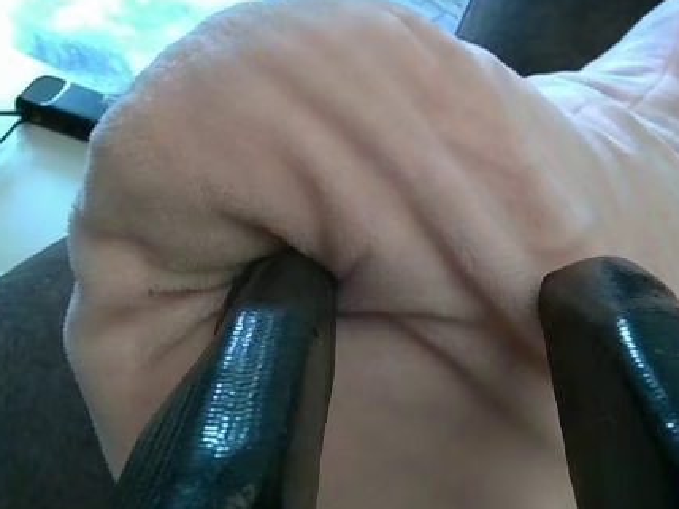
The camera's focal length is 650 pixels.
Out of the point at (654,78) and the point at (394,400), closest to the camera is the point at (394,400).
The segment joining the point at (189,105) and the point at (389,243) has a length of 3.4 centimetres.
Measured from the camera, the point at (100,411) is 10.6 centimetres away.
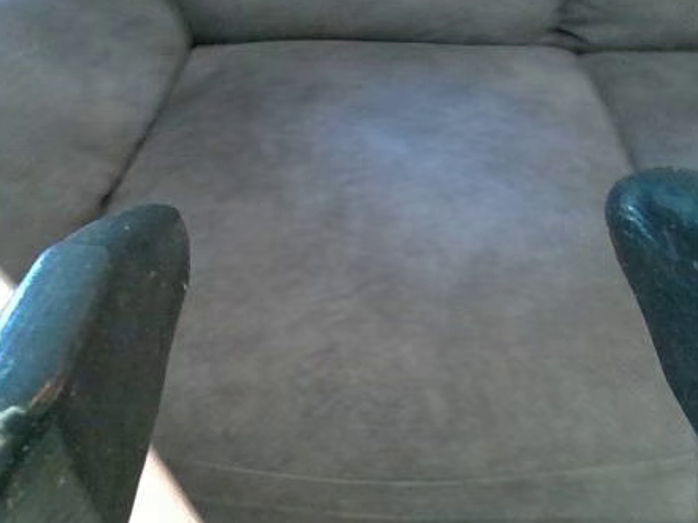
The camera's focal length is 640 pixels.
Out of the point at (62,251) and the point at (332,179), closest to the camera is the point at (62,251).
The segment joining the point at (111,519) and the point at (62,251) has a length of 3.1 centimetres.
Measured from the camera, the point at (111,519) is 7.0 centimetres away.
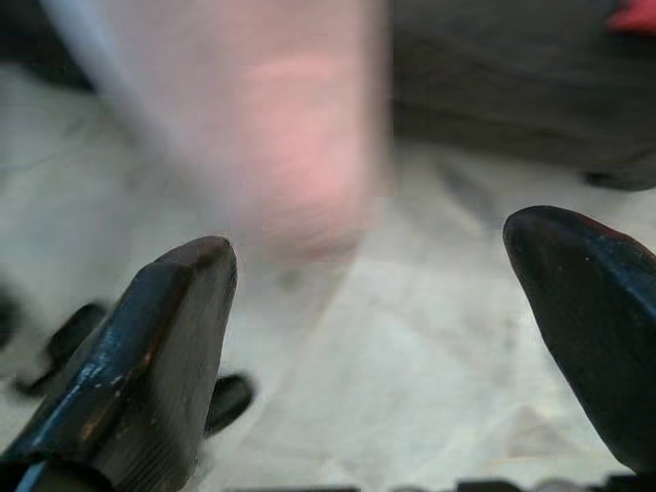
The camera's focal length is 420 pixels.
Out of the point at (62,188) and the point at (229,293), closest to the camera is the point at (229,293).
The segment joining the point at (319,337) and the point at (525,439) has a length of 41.3 centimetres.
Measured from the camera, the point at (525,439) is 73.2 centimetres away.
